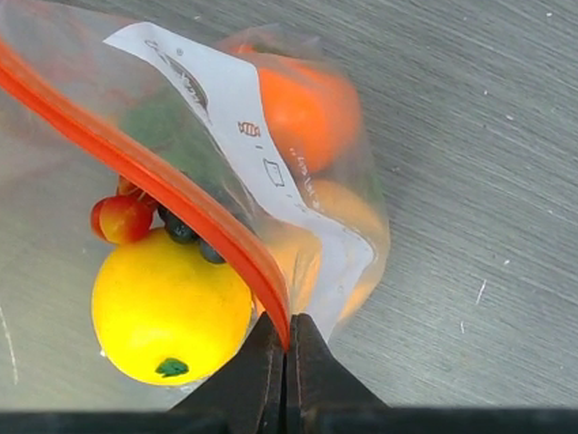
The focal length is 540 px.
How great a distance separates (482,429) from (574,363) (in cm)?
36.9

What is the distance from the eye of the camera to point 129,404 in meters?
0.368

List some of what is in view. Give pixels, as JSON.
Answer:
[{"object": "yellow lemon", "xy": [167, 306]}]

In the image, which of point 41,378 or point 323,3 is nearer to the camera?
point 323,3

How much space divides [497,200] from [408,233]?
59mm

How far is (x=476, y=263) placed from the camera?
34.4cm

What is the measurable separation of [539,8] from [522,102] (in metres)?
0.056

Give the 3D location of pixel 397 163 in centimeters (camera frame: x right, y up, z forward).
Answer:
(6.9, 3.3, 34.3)

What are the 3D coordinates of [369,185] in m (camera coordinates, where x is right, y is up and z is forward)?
(0.051, 0.019, 0.340)

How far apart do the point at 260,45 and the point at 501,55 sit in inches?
5.86

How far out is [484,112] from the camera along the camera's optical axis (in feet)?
1.106

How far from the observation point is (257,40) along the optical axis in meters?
0.343

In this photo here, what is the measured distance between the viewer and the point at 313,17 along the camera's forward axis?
0.340 metres

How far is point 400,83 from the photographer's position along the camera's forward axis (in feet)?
1.113

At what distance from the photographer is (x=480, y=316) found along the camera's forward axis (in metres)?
0.347

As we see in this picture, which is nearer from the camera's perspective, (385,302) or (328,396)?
(328,396)

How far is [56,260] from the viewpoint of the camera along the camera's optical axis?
0.363 metres

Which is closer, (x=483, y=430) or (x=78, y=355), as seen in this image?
(x=483, y=430)
